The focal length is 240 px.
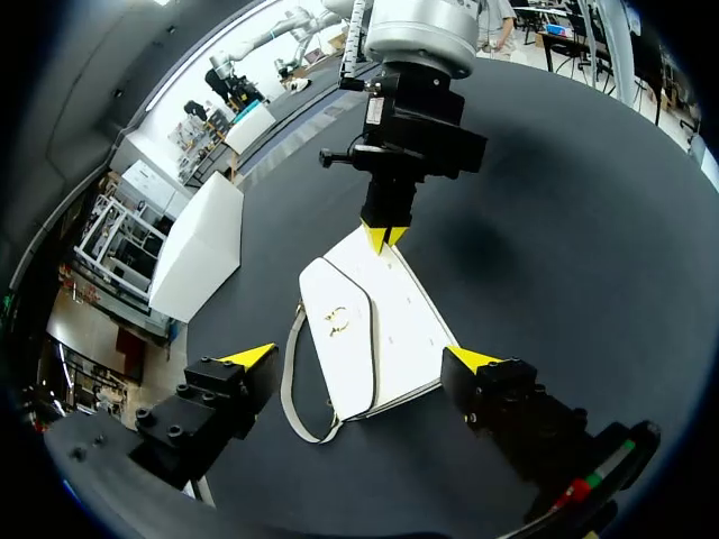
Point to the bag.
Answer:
(376,326)

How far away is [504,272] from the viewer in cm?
23.4

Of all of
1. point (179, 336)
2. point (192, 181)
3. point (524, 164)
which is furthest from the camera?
point (192, 181)

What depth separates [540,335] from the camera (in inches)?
7.23

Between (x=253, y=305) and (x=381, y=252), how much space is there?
0.30 m

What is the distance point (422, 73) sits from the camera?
13.2 centimetres

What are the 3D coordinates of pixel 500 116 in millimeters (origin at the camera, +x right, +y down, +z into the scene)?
(287, -308, 346)

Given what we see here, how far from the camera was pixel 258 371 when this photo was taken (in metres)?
0.09

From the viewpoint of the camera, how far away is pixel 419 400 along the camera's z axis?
0.22 m

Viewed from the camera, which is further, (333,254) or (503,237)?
(333,254)

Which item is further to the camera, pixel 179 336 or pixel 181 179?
pixel 181 179

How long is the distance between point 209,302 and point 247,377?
0.59m

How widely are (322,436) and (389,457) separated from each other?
91mm

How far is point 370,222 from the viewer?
0.794ft

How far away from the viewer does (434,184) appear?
0.35 m

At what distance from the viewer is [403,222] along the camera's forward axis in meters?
0.25

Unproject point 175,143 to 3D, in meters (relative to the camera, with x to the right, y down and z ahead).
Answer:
(-4.258, -2.900, 3.711)

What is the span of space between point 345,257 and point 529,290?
0.740 ft
